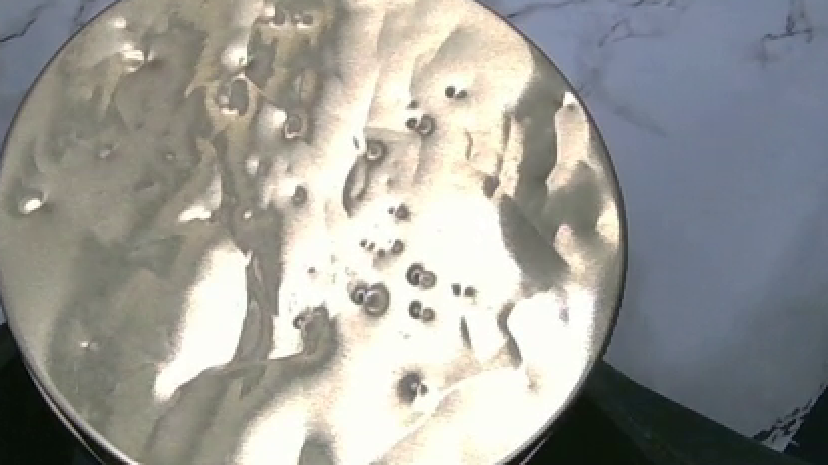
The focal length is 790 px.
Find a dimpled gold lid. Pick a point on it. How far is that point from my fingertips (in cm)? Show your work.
Where the fingertips would meet: at (318, 343), depth ≈ 14.9 cm
Dimpled gold lid: at (309, 213), depth ≈ 9.9 cm
Forward = object depth - fingertip depth = 9.9 - 14.9 = -5.0 cm
Right of the fingertips ≈ 0.1 cm
Down from the fingertips ≈ -2.3 cm
Total distance = √(forward² + right² + down²) = √((-5.0)² + 0.1² + (-2.3)²) = 5.5 cm
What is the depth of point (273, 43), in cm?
11.0
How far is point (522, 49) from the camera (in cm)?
11.4
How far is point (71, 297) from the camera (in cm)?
9.1
